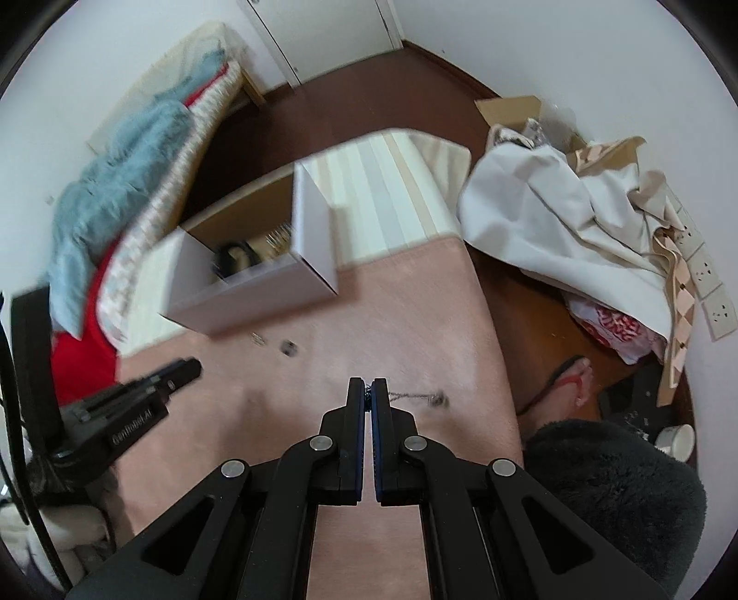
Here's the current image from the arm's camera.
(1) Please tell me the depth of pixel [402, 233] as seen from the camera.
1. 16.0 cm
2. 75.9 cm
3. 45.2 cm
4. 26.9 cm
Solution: 4
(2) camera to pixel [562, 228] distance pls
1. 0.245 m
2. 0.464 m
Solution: 2
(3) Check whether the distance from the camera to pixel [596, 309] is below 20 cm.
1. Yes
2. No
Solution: 2
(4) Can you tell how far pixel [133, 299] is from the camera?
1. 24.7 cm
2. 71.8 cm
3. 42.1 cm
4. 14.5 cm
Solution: 3
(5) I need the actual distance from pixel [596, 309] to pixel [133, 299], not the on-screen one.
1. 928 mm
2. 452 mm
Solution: 1
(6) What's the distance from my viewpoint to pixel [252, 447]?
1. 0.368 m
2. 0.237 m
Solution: 2
